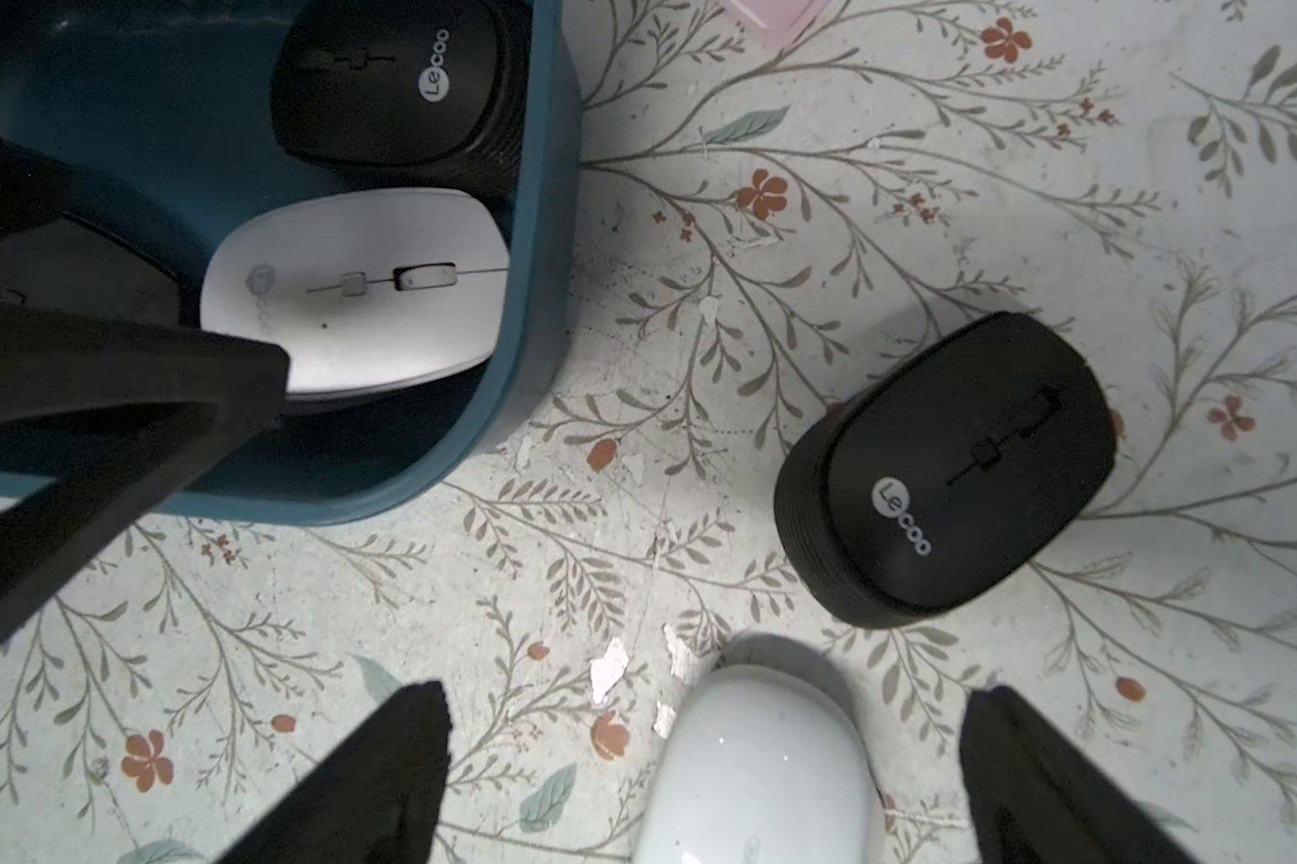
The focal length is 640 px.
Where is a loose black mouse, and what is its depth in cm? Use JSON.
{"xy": [947, 467], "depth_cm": 16.7}
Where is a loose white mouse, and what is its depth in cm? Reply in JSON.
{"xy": [756, 814], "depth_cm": 16.6}
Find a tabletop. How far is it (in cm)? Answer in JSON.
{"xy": [1209, 191], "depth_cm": 19.6}
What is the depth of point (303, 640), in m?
0.208
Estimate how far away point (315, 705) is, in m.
0.206
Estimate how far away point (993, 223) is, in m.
0.201
